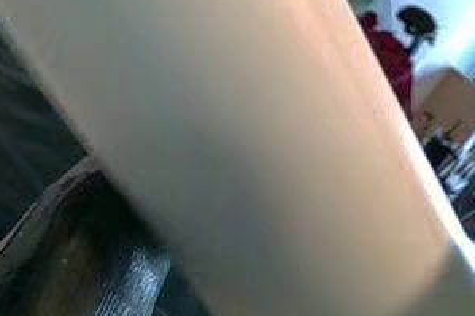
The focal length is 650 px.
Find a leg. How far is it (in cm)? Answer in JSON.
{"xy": [180, 45], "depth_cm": 6.1}
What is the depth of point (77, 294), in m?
0.065
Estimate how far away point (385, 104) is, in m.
0.077
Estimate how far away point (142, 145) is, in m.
0.067
